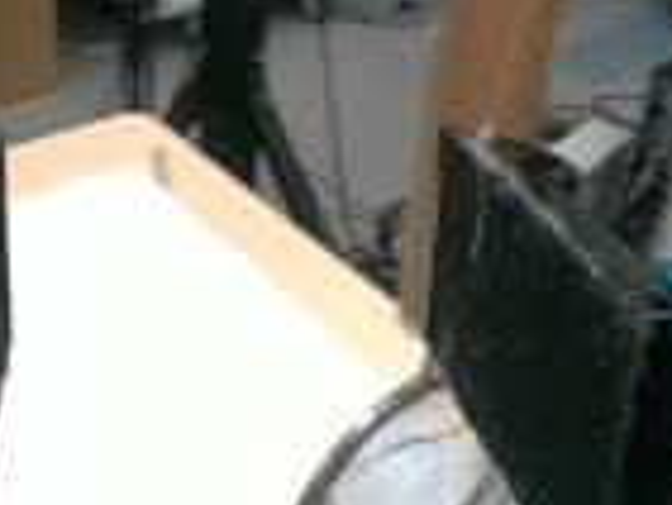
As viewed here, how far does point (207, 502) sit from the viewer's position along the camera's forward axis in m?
0.551

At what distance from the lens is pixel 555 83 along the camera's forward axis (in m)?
2.468

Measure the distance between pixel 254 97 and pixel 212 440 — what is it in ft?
3.720

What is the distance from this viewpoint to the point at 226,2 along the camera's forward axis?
1587 mm

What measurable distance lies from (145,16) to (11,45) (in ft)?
2.422

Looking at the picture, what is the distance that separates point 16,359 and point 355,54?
201.8 cm

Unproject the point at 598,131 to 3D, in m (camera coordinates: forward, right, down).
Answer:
(1.949, 0.450, -0.219)

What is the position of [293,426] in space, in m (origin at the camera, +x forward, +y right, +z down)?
(0.604, -0.026, 0.098)

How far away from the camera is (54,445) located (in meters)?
0.569

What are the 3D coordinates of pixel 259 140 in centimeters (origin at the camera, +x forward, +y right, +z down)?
(170.1, -12.6, -18.3)

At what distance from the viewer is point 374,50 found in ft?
8.480

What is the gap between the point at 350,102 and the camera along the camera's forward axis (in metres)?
2.353

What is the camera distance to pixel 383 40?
2621 millimetres

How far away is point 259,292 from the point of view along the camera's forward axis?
69.9 cm

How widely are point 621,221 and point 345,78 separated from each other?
80.1cm

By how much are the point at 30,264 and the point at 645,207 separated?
135.2 centimetres

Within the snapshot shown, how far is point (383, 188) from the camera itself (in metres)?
2.088
